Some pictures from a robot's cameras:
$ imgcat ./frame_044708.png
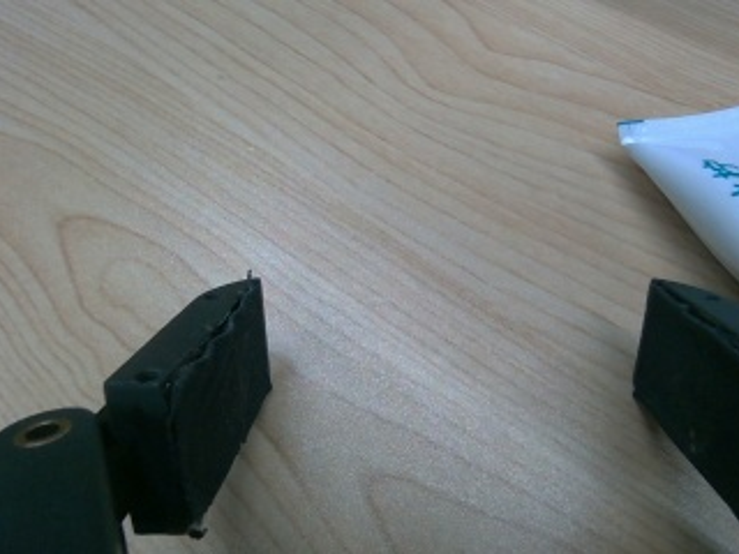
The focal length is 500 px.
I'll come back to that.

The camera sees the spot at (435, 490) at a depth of 9 centimeters.
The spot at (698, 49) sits 15 centimeters from the camera.
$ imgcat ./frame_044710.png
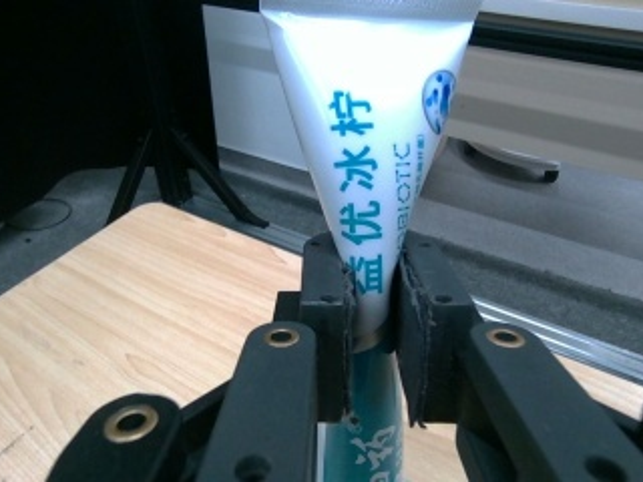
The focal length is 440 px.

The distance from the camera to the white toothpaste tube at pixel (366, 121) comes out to 8 centimeters.
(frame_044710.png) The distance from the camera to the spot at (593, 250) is 139 centimeters.
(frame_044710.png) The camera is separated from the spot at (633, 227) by 148 centimeters.
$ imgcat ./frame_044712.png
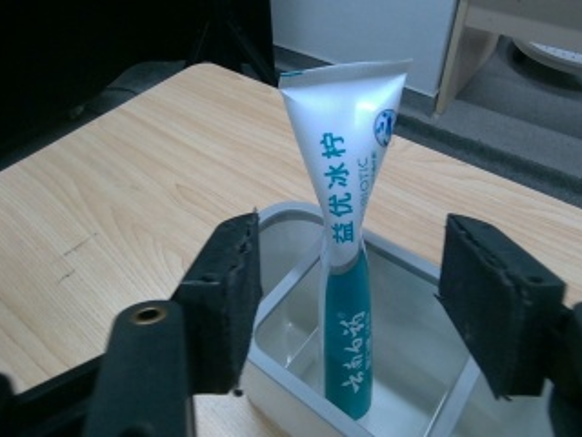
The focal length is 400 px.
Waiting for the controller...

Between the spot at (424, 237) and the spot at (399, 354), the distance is 13 centimeters.
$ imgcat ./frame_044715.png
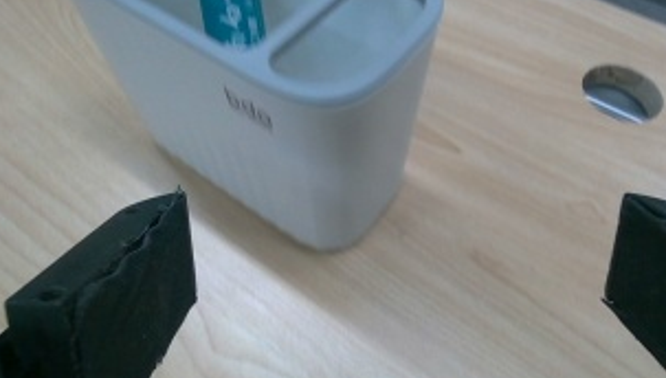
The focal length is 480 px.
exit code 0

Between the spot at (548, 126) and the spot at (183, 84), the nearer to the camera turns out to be the spot at (183, 84).
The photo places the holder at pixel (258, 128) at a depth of 17 centimeters.
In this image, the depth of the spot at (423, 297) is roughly 22 centimeters.
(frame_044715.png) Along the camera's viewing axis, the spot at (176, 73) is 18 centimeters out.
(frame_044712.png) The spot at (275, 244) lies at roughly 21 centimeters from the camera.
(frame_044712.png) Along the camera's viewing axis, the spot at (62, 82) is 128 centimeters out.
